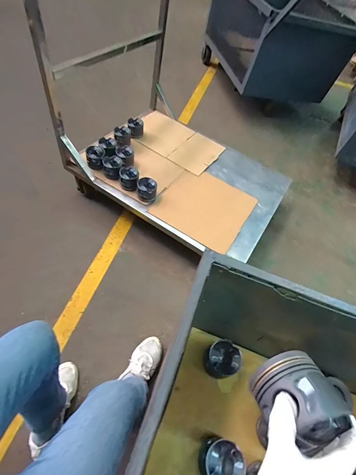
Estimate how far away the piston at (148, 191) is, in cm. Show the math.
Edge pixels: (146, 177), (146, 202)
Real size: about 12.2 cm
Size in the image = 202 - 177 = 25 px
Focal length: about 250 px
Distance from the camera = focal length * real size / size in the image = 250 * 12.2 / 25 = 122.0 cm
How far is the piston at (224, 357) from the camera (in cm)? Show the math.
Edge pixels: (222, 339), (222, 378)
Real size: about 10.9 cm
Size in the image = 378 - 339 = 39 px
Distance from the camera = focal length * real size / size in the image = 250 * 10.9 / 39 = 69.9 cm
